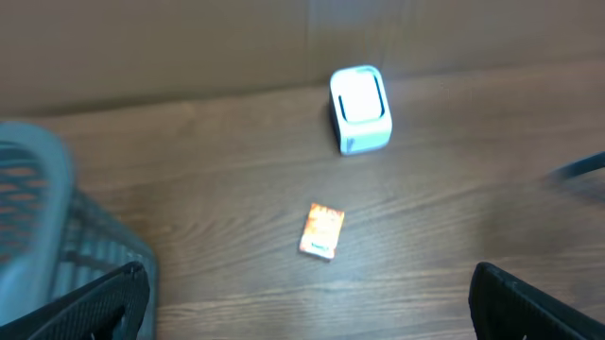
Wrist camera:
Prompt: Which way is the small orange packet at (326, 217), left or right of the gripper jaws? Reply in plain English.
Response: I'm going with right.

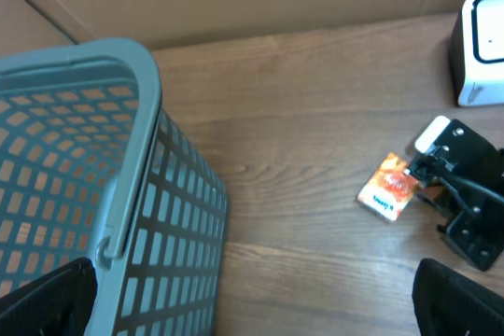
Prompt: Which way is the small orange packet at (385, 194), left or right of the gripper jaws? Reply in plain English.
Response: I'm going with right.

